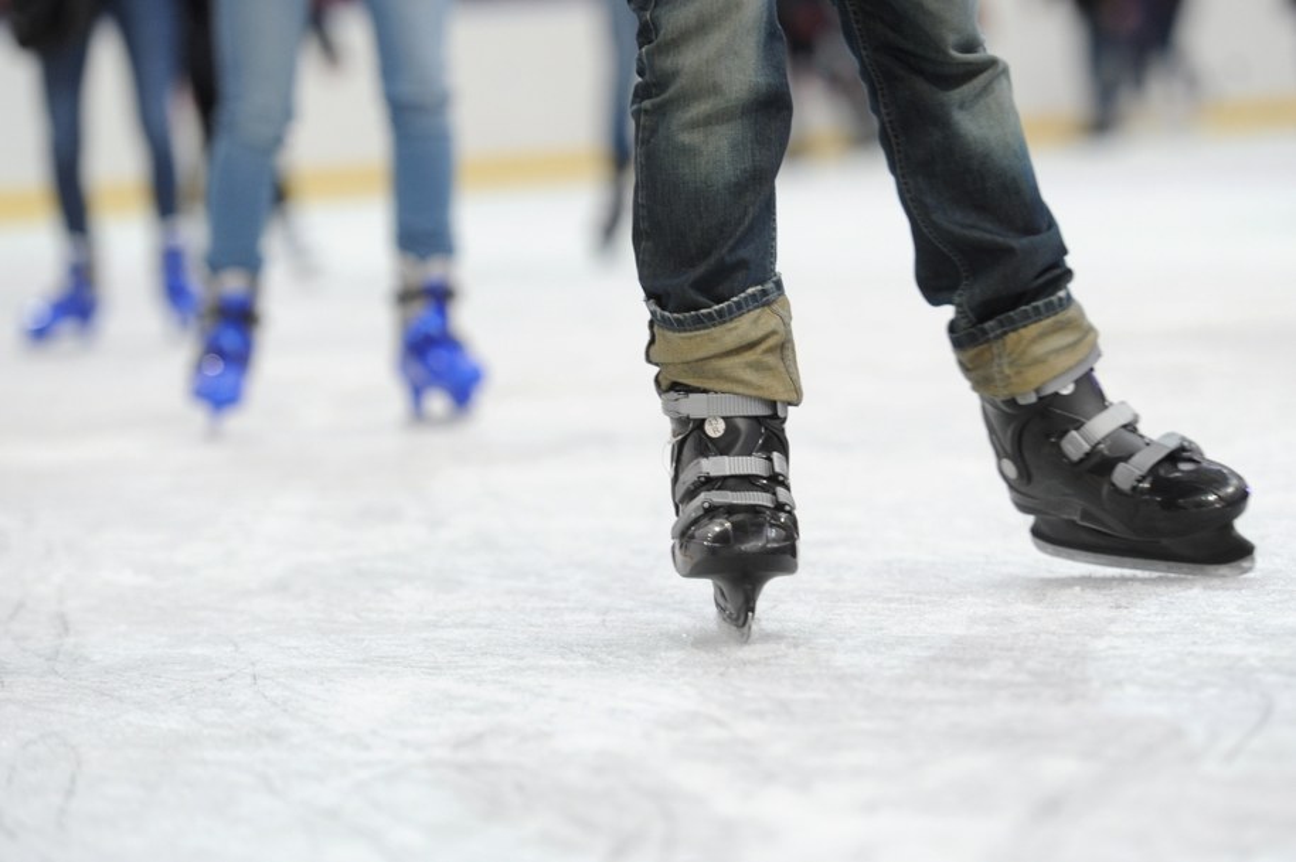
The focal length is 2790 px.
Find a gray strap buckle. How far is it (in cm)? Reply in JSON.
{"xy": [718, 405], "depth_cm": 238.6}
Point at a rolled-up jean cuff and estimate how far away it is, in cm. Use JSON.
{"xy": [731, 355], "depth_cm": 238.6}
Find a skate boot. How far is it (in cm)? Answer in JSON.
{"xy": [1115, 484], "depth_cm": 248.1}
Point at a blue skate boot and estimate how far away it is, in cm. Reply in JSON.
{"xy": [434, 347], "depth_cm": 384.0}
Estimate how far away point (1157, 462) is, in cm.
247.7
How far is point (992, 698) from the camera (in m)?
2.12
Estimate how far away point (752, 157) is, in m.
2.40
